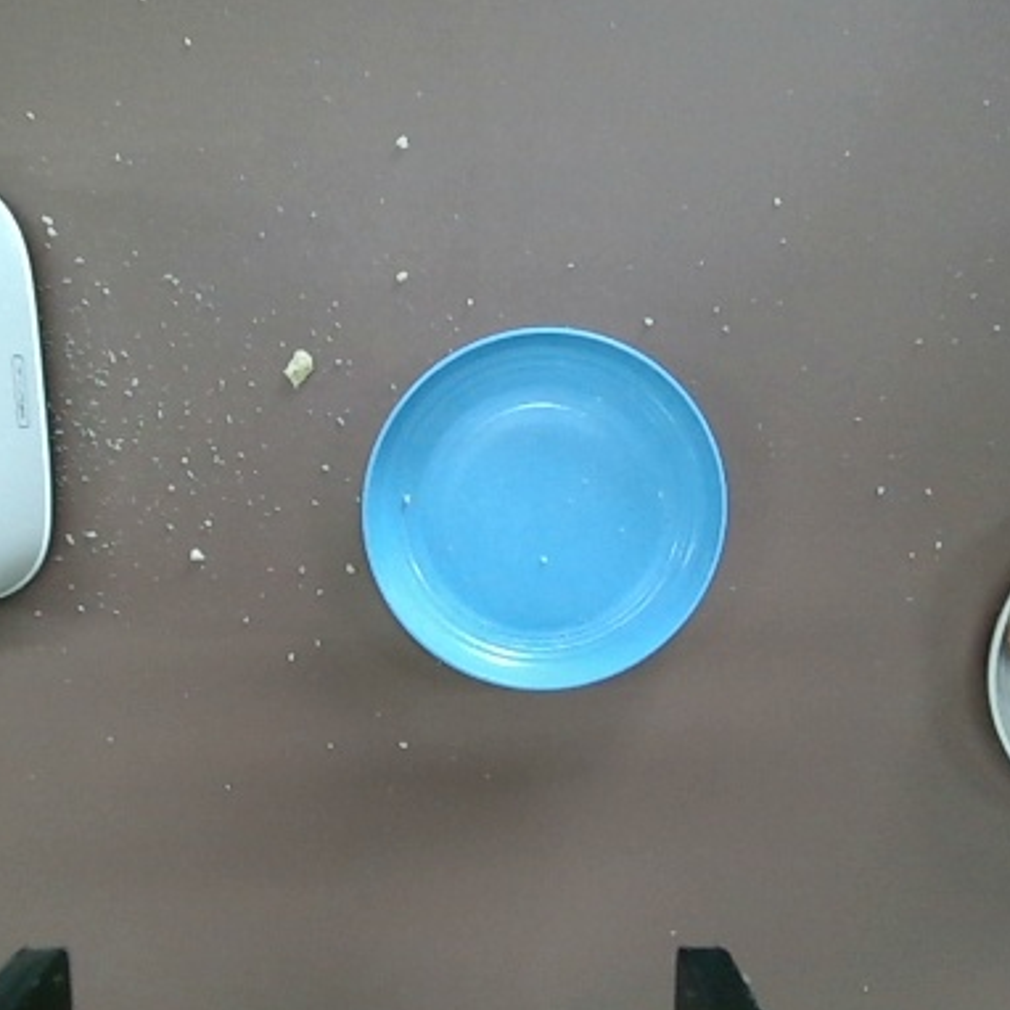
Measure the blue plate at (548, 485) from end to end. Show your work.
Real span ≈ 19.8 cm
Edge pixels: (415, 637), (673, 379)
Apparent span = √((673 − 415)² + (637 − 379)²) = 365 px
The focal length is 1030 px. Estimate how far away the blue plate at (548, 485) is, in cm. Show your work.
Distance = focal length × real span ÷ apparent span = 1030 × 19.8 ÷ 365 = 55.9 cm
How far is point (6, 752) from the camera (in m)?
0.62
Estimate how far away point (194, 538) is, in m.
0.59
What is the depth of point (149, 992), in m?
0.64
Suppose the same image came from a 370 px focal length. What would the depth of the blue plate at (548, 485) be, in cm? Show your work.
Distance = focal length × real span ÷ apparent span = 370 × 19.8 ÷ 365 = 20.1 cm
